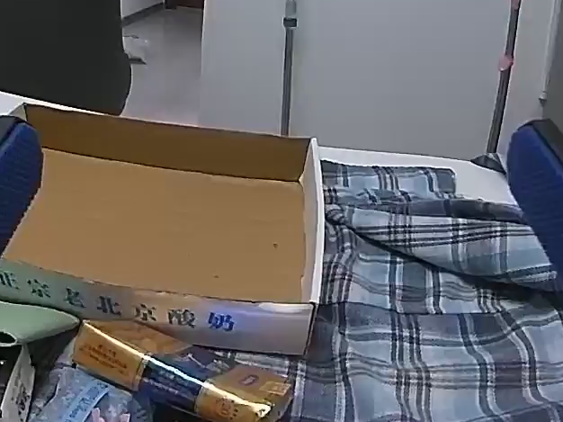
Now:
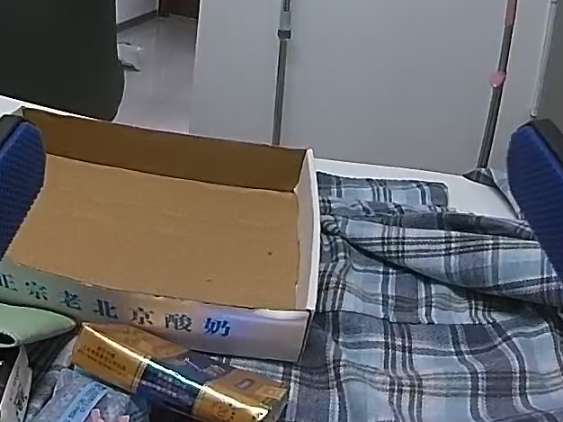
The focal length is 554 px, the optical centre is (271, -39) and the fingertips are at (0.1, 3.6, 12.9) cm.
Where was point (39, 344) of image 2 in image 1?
[41, 342]
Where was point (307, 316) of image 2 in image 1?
[312, 309]
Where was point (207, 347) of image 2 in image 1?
[211, 342]
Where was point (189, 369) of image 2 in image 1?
[191, 366]
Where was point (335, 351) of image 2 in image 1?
[342, 344]
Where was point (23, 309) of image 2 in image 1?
[26, 307]
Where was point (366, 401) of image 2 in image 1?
[373, 395]
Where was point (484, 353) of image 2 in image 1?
[493, 343]
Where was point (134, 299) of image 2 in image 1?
[137, 295]
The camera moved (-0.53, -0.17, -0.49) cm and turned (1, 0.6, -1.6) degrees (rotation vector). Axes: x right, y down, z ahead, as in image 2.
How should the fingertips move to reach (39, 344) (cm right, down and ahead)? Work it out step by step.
In image 1: (41, 342)
Lens distortion: too large to triangulate
Estimated depth ≈ 20.8 cm
Right of the camera ≈ -11.5 cm
Down from the camera ≈ 19.0 cm
From the fingertips = (right, down, depth) − fingertips = (-11.5, 19.0, 20.8) − (0.1, 3.6, 12.9) = (-11.6, 15.4, 7.9) cm
Is that point where the fingertips would close? no
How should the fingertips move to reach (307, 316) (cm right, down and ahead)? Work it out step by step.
In image 1: (312, 309)
Lens distortion: too large to triangulate
Estimated depth ≈ 22.3 cm
Right of the camera ≈ 1.7 cm
Down from the camera ≈ 16.8 cm
From the fingertips = (right, down, depth) − fingertips = (1.7, 16.8, 22.3) − (0.1, 3.6, 12.9) = (1.6, 13.2, 9.4) cm
Is that point where the fingertips would close? no
